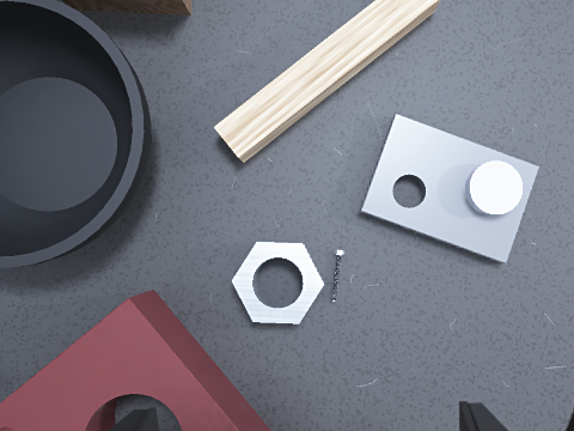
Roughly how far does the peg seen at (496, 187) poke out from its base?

roughly 0.9cm

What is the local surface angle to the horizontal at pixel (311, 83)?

roughly 0 deg

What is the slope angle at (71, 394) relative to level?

roughly 0 deg

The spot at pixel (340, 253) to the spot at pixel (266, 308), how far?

roughly 4.7cm

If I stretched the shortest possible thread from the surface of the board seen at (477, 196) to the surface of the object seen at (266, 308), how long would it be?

roughly 3.3cm

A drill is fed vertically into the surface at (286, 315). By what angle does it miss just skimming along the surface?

roughly 90 deg

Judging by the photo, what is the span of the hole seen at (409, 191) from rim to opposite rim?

roughly 1.7cm

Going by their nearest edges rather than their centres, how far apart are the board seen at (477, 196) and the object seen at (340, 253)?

roughly 2.2cm

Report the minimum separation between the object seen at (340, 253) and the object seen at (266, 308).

roughly 0.4cm

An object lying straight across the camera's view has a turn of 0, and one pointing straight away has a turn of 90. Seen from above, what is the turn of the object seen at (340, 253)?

roughly 83 deg

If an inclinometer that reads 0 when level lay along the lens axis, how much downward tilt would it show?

roughly 87 deg

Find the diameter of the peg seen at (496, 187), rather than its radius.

roughly 2.7cm

